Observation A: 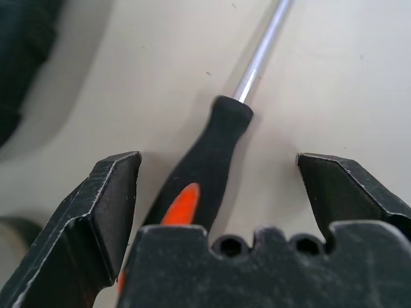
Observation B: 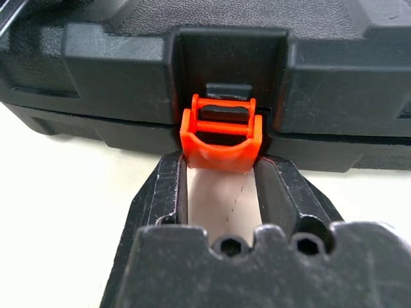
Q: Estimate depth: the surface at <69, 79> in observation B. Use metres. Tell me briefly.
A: Roughly 0.084 m from the viewpoint.
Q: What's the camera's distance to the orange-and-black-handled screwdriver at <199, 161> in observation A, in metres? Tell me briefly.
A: Estimated at 0.096 m.
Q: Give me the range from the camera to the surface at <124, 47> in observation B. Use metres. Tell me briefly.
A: Roughly 0.072 m from the viewpoint.
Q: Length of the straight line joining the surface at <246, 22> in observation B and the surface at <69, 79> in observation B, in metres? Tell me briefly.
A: Roughly 0.060 m in a straight line.
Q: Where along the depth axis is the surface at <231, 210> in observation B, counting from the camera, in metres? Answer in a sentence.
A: That's 0.112 m.
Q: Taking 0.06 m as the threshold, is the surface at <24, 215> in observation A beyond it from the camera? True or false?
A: True
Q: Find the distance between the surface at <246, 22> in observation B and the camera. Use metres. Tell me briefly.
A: Somewhere near 0.074 m.
